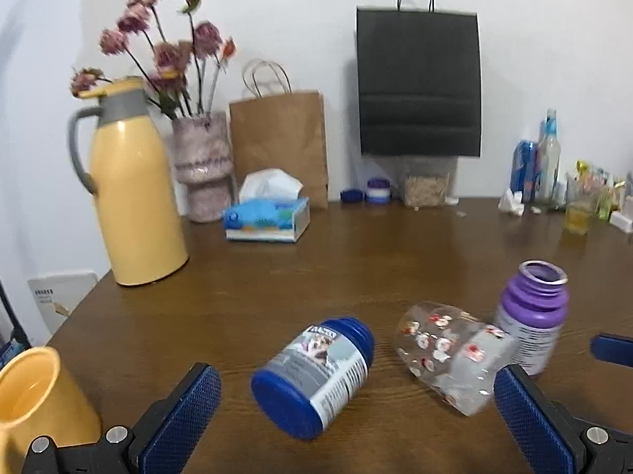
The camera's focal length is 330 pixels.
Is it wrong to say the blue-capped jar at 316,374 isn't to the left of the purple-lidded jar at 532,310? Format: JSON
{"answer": "yes"}

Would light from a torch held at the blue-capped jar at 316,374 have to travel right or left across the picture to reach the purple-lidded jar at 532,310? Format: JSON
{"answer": "right"}

